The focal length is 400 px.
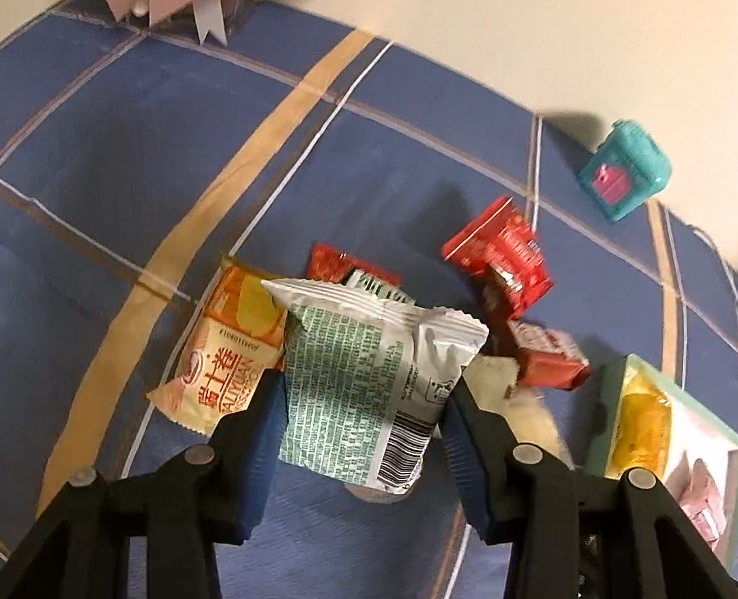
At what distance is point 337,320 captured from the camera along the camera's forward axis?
11.3cm

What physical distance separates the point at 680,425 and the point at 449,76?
0.46 m

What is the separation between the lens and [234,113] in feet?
0.96

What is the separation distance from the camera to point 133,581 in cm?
15.1

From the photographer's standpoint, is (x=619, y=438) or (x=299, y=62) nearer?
(x=619, y=438)

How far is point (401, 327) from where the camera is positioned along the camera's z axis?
11.4 centimetres

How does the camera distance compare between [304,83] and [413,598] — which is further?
[304,83]

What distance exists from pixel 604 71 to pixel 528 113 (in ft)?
0.37

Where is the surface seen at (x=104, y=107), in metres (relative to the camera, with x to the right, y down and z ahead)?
(-0.226, -0.161, 0.260)

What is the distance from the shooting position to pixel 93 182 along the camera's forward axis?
0.23 meters

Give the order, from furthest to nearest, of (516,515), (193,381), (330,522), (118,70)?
1. (118,70)
2. (330,522)
3. (193,381)
4. (516,515)

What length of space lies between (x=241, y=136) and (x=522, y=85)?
33.2cm

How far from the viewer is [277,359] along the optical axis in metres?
0.19

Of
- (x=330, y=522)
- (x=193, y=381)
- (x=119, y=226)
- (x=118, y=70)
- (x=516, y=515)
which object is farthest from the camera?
(x=118, y=70)

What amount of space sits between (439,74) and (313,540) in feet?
1.48

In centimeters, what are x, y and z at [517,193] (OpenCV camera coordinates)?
(13.9, -9.7, 34.7)

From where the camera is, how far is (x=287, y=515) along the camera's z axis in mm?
195

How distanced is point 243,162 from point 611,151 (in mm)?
357

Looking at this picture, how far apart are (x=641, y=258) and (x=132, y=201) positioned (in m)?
0.49

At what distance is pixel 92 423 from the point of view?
0.590 feet

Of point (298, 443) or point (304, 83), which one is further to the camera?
point (304, 83)

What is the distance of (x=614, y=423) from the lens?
0.808 ft

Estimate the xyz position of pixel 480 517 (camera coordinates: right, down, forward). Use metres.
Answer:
(0.023, 0.044, 0.071)
